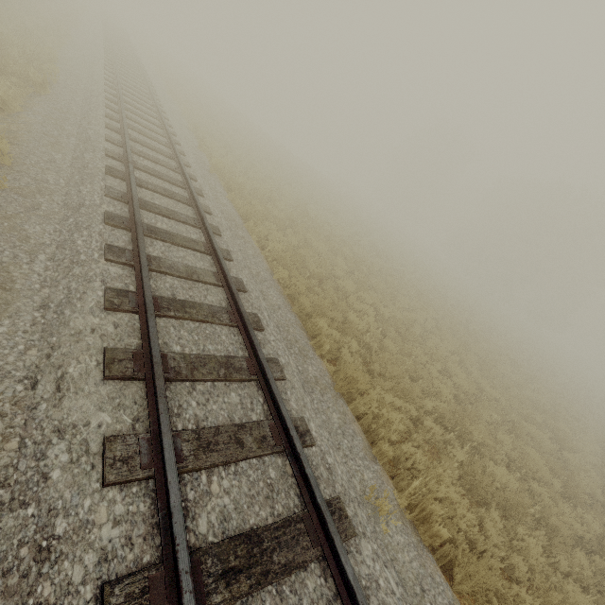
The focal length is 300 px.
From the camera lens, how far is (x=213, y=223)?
25.8 ft

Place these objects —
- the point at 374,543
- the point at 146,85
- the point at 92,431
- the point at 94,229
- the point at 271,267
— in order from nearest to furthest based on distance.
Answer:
the point at 92,431 → the point at 374,543 → the point at 94,229 → the point at 271,267 → the point at 146,85

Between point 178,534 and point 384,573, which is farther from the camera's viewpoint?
point 384,573

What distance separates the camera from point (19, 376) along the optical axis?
9.57 ft

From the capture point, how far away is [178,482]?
8.71ft

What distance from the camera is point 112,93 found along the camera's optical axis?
11547 millimetres

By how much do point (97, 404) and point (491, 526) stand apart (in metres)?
6.83

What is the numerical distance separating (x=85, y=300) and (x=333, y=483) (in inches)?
155

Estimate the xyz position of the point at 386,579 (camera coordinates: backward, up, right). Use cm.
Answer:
(-333, -305, 92)

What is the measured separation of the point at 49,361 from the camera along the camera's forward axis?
312 cm

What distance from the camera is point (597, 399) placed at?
93.0 feet

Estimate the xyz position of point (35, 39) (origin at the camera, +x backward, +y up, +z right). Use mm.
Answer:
(-12383, 10777, -10932)

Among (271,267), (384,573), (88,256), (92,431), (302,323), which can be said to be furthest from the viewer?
(271,267)

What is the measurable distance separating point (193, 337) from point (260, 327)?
1.35m

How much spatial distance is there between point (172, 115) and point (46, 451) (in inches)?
684

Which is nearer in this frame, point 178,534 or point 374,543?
point 178,534

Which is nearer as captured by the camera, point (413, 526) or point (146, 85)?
point (413, 526)

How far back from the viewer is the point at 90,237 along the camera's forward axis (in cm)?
477

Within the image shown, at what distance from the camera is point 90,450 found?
8.72 feet

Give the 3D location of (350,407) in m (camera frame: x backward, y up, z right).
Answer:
(-5.93, -2.06, 0.94)

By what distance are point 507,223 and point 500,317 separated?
19.2 metres
